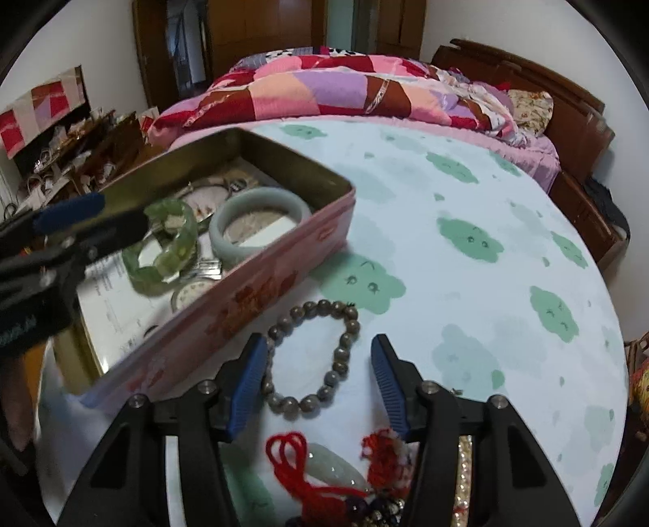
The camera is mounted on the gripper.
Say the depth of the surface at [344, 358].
Roughly 127 millimeters from the viewpoint.
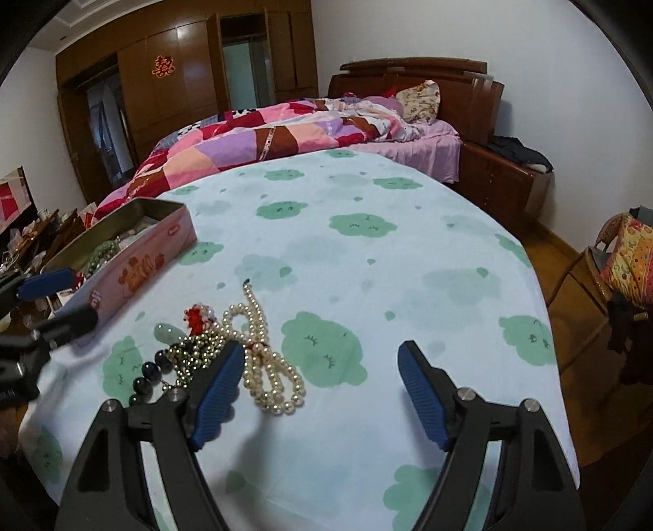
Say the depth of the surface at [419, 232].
Roughly 237 millimeters from the viewpoint.
